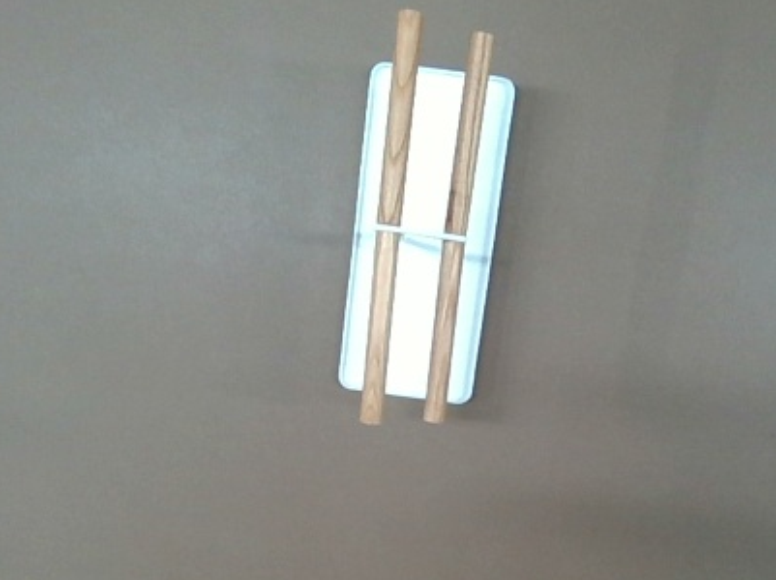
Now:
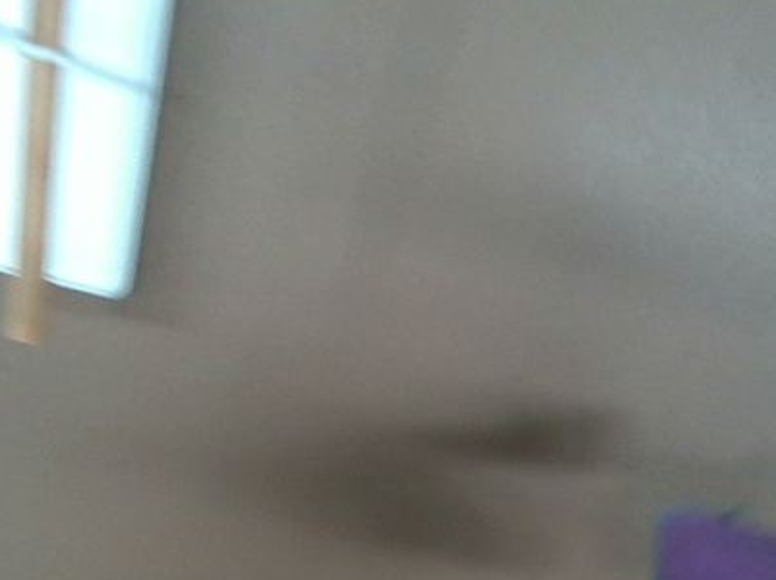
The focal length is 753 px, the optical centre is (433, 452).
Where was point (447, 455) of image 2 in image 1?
[721, 510]
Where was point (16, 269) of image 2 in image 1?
[434, 374]
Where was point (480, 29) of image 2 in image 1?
[713, 183]
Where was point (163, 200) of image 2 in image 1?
[495, 333]
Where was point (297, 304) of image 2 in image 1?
[592, 397]
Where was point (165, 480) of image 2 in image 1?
[495, 547]
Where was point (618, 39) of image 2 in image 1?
out of view
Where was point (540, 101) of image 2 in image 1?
[765, 223]
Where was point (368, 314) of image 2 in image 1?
[647, 399]
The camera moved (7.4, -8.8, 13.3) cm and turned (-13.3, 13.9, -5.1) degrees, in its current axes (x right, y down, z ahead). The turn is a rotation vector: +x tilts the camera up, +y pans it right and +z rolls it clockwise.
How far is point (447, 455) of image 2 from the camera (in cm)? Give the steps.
Match in image 1: (721, 510)
Lens distortion: small
With the camera's turn undone = (721, 510) rotated by (13.3, -13.9, 5.1) degrees = (528, 352)
Parallax in y = 352 - 455 = -103 px
Pixels from centre = 352 - 452 = -100 px
Depth = (focal length * move down - pixels from centre * move ahead) / parallax = (753 * (-8.8) - (-100) * 13.3) / (-103) = (-6626.4 - (-1330)) / (-103) = -5296.4 / (-103) = 51.4 cm
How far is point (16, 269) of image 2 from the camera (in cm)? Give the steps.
Match in image 1: (434, 374)
Lens distortion: small
With the camera's turn undone = (434, 374) rotated by (13.3, -13.9, 5.1) degrees = (258, 176)
Parallax in x = 258 - 16 = 242 px
Pixels from centre = 258 - 433 = -175 px
Depth = (focal length * move right - pixels from centre * move ahead) / parallax = (753 * 7.4 - (-175) * 13.3) / 242 = (5572.2 - (-2327.5)) / 242 = 7899.7 / 242 = 32.6 cm
